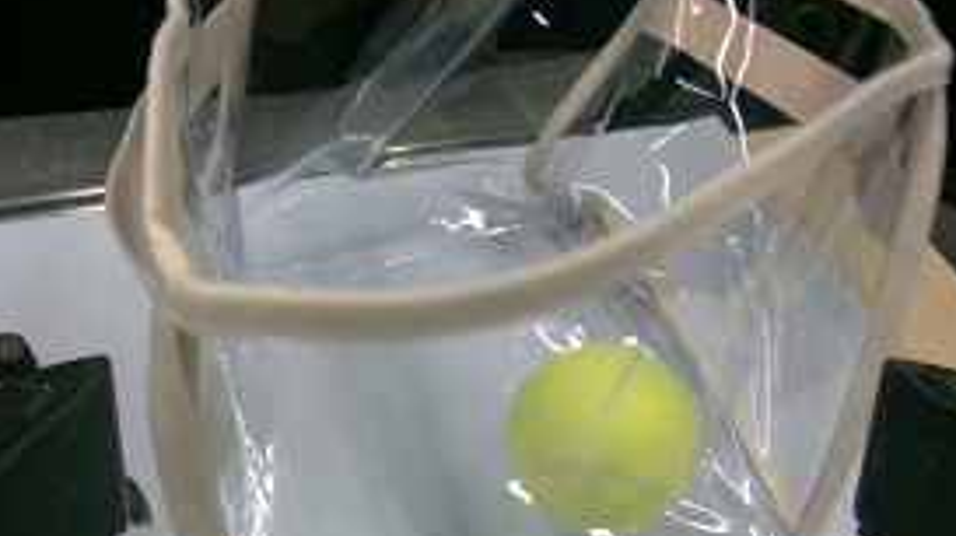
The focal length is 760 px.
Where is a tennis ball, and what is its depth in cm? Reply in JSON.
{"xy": [604, 415], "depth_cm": 35.2}
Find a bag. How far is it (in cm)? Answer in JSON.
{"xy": [513, 148], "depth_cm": 42.9}
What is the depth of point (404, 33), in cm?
28.1
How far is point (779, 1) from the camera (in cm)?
32.0
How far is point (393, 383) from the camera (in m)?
0.363
